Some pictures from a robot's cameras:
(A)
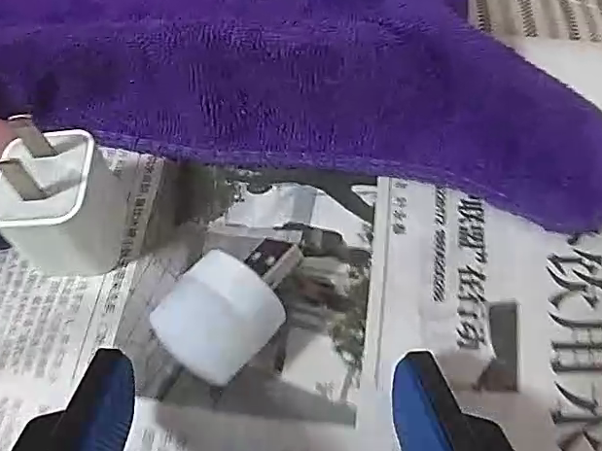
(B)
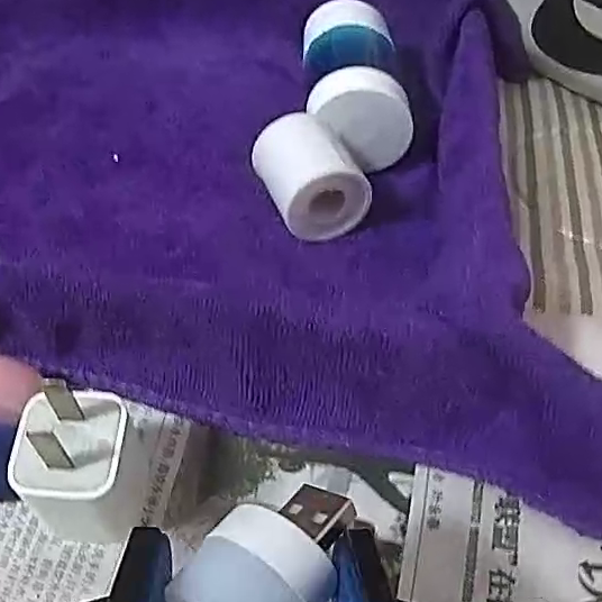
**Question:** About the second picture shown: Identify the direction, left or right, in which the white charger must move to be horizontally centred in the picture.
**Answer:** right

